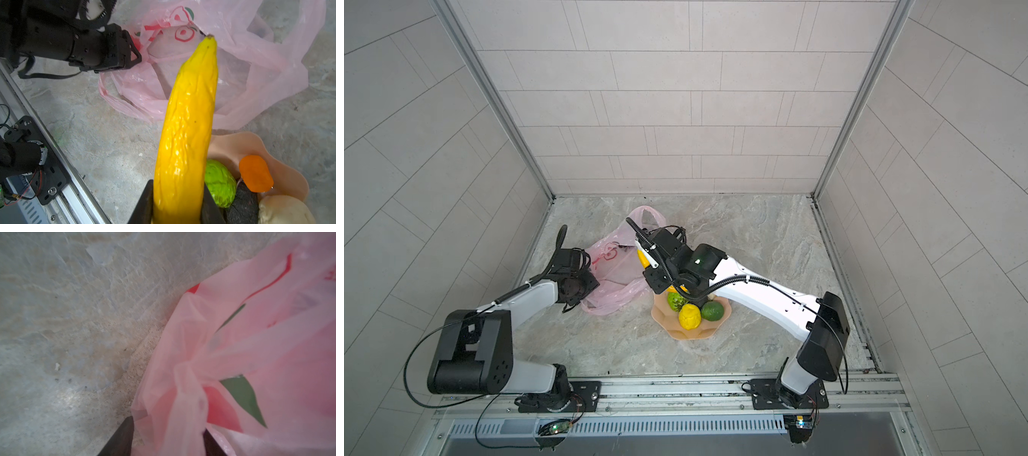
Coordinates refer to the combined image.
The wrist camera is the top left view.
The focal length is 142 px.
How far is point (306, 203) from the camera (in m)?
0.271
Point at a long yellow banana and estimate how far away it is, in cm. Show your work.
Position in the image: (188, 124)
Edge pixels: (163, 127), (211, 133)
Span in pixels = √((211 − 163)² + (133 − 127)²) = 48 px
Physical span ≈ 2.5 cm
Depth = focal length × physical span ÷ span in pixels = 142 × 2.5 ÷ 48 = 7.4 cm
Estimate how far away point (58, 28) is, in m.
0.178
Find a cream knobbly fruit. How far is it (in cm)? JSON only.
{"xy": [284, 209], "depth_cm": 19.6}
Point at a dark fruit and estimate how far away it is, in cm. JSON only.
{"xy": [242, 203], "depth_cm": 23.9}
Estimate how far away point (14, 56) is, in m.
0.167
